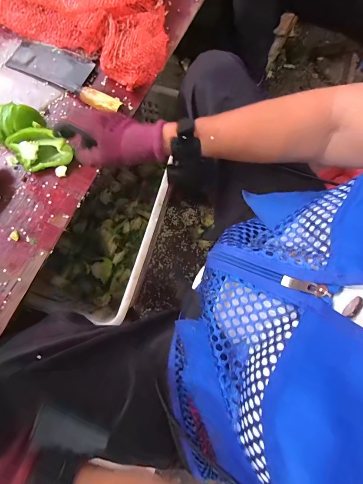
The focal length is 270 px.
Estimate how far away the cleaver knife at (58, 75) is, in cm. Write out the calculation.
Opposite edges: (13, 52), (123, 105)
True span parallel to the image plane: about 23.4 cm
Apparent span = sqrt((123 - 13)^2 + (105 - 52)^2) = 122 px
Distance from the camera = focal length * true span / apparent span = 270 * 23.4 / 122 = 51.8 cm
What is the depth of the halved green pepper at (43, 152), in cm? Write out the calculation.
Opposite edges: (7, 147), (72, 147)
True span parallel to the image plane: about 11.4 cm
Apparent span = 72 - 7 = 65 px
Distance from the camera = focal length * true span / apparent span = 270 * 11.4 / 65 = 47.4 cm
